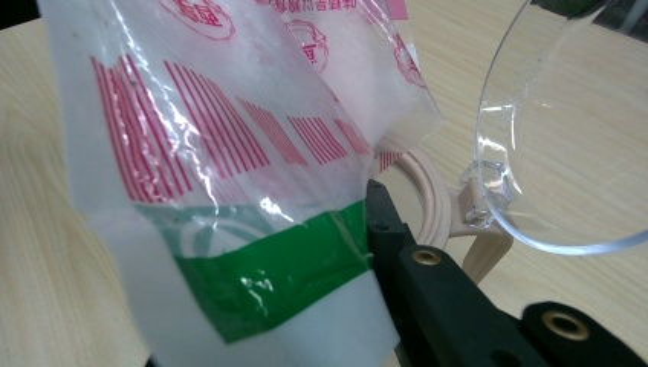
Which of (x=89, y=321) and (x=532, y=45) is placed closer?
(x=532, y=45)

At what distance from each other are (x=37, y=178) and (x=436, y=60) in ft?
1.18

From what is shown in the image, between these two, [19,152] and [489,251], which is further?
[19,152]

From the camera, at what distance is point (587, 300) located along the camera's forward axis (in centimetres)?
19.4

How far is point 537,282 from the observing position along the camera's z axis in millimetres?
200

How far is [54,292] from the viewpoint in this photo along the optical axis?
0.643 feet

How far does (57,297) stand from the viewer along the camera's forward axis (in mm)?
194

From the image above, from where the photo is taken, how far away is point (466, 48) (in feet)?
1.14

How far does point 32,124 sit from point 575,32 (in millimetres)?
368

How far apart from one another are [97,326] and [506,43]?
0.24 metres

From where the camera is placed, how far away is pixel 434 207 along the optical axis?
0.404 feet

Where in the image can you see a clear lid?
(550,144)

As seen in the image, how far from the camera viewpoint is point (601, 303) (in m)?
0.19

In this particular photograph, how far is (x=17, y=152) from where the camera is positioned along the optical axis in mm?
260

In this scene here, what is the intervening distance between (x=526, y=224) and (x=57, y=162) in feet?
1.01

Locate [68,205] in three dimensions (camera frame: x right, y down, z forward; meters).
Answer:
(-0.180, 0.016, 0.232)

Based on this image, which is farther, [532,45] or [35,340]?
[35,340]

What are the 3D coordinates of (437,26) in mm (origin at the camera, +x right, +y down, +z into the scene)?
(129, -176, 371)
